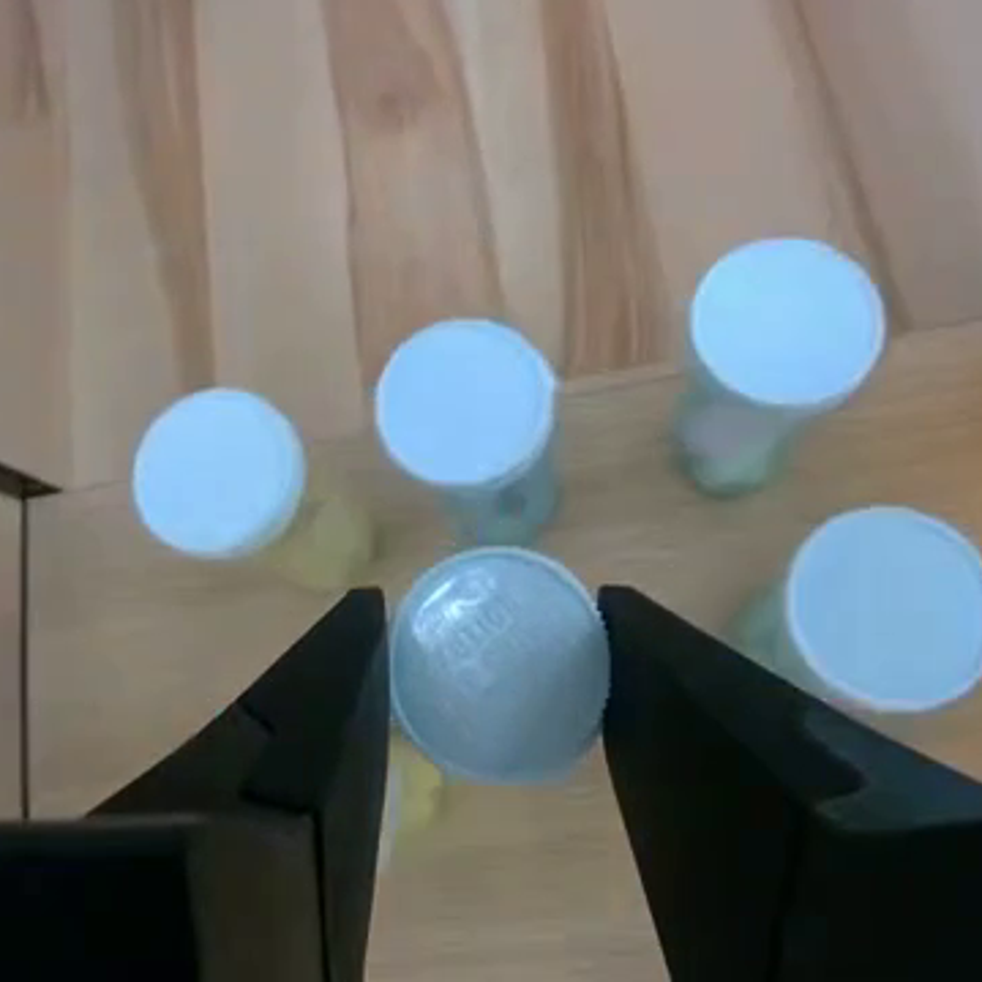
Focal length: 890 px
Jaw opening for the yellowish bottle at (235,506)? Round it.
1 inch.
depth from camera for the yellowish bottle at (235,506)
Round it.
5 inches.
